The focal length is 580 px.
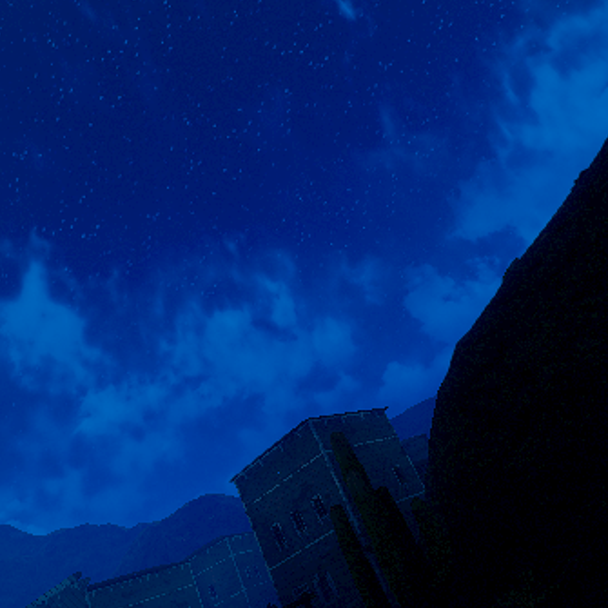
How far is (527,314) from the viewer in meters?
12.9

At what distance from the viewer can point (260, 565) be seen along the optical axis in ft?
247

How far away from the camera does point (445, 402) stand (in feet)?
45.2

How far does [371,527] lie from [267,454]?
95.5 feet

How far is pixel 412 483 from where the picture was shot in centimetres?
3878

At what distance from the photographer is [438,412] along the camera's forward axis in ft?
45.5

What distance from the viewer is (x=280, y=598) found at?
36.6 m

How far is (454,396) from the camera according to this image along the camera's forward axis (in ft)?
44.3

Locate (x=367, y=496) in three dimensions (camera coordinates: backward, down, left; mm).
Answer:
(-9948, 3217, -1101)

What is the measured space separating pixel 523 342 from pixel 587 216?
3.41 metres

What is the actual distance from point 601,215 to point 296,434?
26805 mm

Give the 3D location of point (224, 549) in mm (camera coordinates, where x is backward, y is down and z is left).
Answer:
(-71856, 29309, 9408)

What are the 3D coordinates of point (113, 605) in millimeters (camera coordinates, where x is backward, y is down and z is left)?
(-51206, 25460, 16052)

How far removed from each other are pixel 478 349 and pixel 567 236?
11.0 feet

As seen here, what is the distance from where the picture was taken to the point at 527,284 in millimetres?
13793

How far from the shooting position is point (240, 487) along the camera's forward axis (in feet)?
130
